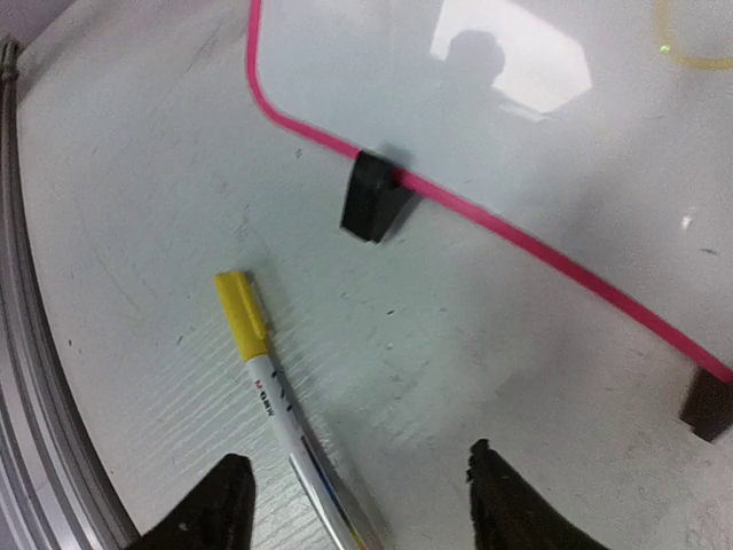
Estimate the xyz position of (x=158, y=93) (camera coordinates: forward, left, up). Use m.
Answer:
(0.228, 0.138, 0.126)

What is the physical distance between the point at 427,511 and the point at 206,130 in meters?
0.220

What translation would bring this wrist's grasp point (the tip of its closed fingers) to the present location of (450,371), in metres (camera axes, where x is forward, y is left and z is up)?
(0.051, -0.033, 0.015)

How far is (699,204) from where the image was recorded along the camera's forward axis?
0.268 ft

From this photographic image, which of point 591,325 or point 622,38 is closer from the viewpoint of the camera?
point 622,38

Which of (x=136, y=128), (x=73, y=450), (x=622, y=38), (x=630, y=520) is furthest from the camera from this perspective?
(x=136, y=128)

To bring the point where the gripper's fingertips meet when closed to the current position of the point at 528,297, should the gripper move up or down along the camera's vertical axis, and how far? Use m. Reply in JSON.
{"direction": "up", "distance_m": 0.043}

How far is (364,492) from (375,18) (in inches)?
6.70

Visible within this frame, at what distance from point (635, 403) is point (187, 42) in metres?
0.346

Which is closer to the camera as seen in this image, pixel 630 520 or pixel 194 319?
pixel 630 520

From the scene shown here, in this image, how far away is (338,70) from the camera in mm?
130

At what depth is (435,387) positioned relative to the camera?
0.144 m

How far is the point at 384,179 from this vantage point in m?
0.135

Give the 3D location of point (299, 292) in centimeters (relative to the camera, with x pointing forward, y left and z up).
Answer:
(16.6, 2.5, -0.7)

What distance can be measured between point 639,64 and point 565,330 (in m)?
0.100

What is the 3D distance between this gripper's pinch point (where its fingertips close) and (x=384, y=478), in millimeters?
52

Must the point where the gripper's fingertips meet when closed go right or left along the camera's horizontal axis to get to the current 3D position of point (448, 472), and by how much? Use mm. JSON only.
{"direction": "right", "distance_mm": 32}

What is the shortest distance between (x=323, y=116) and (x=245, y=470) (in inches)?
4.95

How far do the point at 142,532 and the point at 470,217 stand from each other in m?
0.209

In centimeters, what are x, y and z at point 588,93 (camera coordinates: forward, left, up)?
(8.7, -6.2, 4.9)

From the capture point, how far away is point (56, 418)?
16.9 centimetres

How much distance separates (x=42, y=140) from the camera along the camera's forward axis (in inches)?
10.11

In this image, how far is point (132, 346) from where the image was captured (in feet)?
0.579

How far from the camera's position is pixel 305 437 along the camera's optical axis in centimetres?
14.8

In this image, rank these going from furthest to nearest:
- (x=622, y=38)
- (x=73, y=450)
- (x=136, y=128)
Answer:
(x=136, y=128) > (x=73, y=450) > (x=622, y=38)

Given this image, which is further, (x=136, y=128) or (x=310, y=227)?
(x=136, y=128)

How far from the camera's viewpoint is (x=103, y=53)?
27.3 cm
